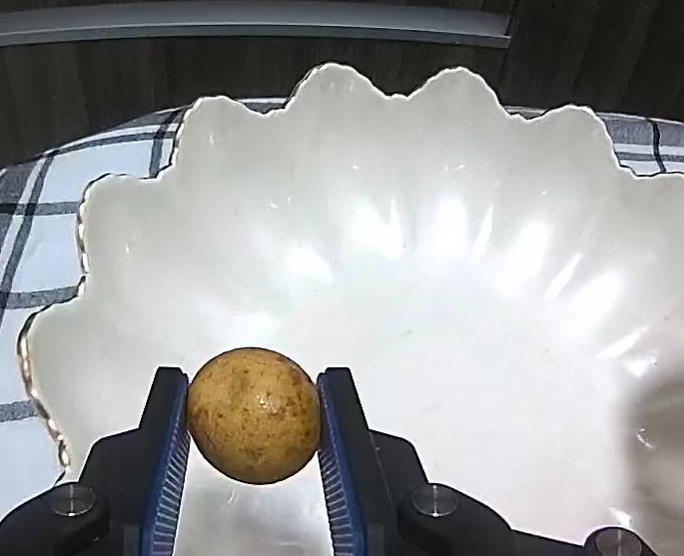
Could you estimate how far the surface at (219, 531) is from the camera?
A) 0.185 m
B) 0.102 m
A) 0.185 m
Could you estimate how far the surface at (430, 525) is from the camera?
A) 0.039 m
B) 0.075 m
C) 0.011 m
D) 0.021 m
B) 0.075 m
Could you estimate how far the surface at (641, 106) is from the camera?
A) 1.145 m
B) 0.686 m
B) 0.686 m
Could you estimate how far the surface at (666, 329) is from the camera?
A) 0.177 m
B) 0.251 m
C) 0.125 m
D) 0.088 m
B) 0.251 m
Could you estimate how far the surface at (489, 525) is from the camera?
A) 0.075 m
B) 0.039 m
A) 0.075 m
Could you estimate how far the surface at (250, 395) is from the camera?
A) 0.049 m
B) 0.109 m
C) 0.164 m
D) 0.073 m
B) 0.109 m
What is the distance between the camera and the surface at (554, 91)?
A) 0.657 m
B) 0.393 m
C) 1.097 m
A) 0.657 m
